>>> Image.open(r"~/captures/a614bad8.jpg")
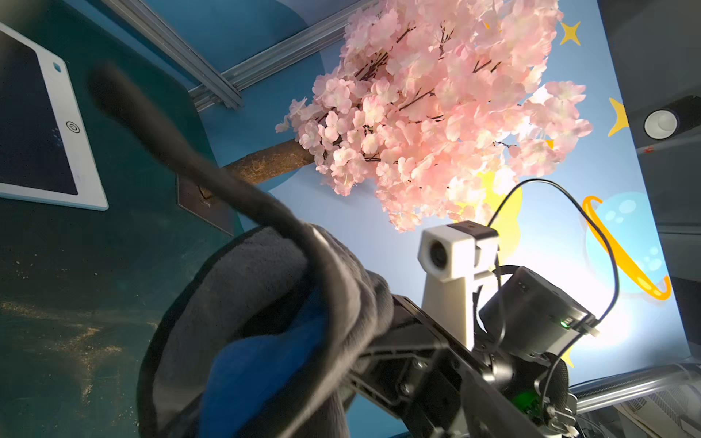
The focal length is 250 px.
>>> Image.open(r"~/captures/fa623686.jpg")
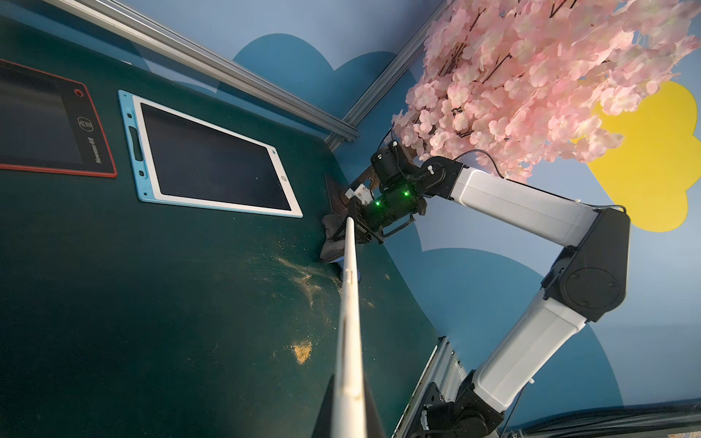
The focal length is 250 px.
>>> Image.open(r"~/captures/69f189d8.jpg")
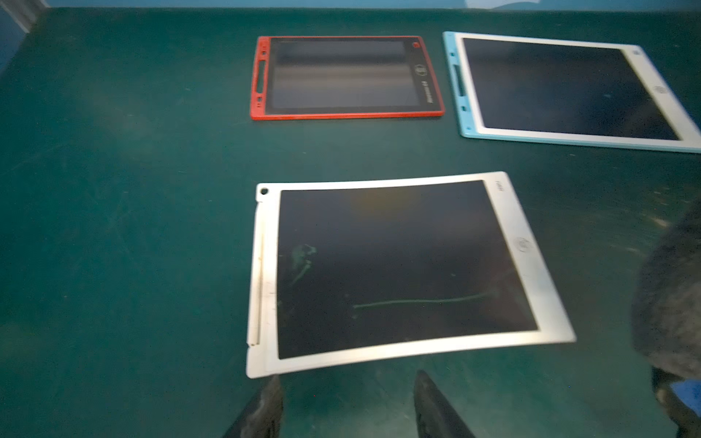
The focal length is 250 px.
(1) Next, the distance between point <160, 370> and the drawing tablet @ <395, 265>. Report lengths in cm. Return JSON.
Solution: {"value_cm": 18.8}
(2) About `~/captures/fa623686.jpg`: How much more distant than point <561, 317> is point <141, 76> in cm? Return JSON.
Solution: {"value_cm": 6.2}
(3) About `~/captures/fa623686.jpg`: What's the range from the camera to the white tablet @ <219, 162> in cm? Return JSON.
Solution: {"value_cm": 41.7}
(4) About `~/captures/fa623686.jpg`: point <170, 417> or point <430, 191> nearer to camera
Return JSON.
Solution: {"value": "point <170, 417>"}
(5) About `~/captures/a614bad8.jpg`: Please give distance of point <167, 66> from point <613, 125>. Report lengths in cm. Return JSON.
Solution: {"value_cm": 94.6}
